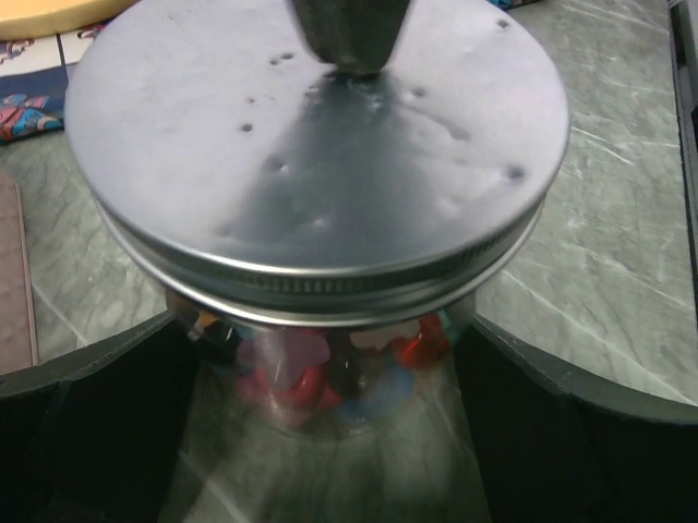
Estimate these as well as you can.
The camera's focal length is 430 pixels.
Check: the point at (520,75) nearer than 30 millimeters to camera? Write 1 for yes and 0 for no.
0
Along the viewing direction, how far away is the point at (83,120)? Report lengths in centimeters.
~6.4 centimeters.
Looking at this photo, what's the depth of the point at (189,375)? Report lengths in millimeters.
~131 millimeters.
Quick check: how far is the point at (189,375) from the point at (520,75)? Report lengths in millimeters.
~118 millimeters.
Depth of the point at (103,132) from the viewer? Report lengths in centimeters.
~6.3 centimeters.
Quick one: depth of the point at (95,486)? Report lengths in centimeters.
~8.4 centimeters.
